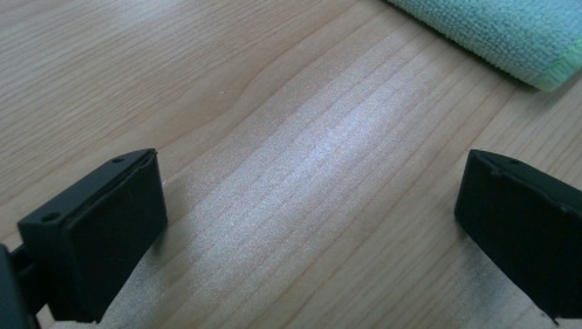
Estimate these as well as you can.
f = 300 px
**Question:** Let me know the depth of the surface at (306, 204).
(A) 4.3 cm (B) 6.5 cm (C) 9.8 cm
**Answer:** (C)

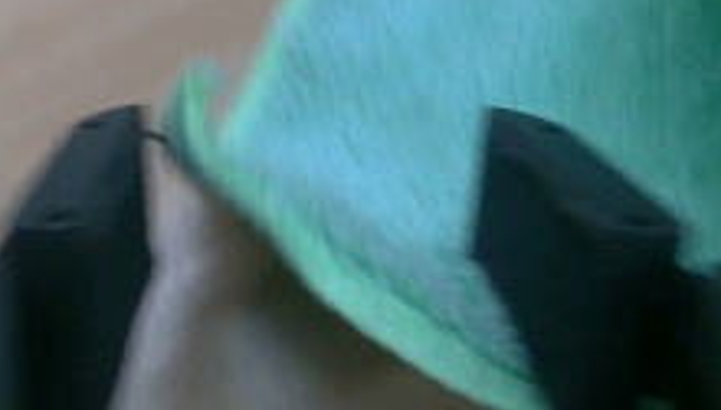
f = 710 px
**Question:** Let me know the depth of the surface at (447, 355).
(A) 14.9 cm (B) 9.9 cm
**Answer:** (B)

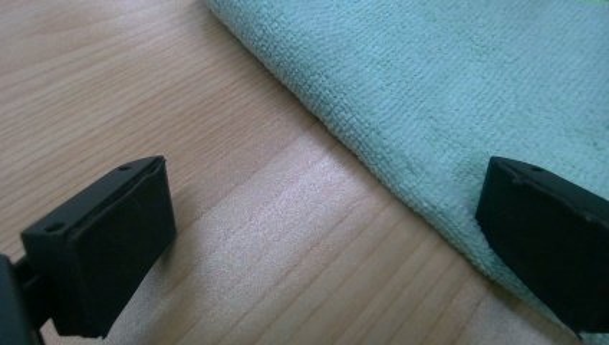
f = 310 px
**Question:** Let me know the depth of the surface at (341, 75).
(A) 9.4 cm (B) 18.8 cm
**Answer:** (A)

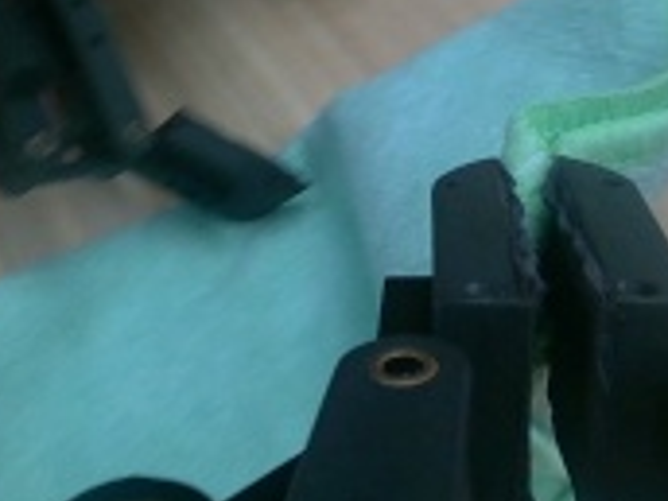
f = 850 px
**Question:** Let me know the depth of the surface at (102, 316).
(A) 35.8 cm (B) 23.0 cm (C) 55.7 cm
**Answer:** (B)

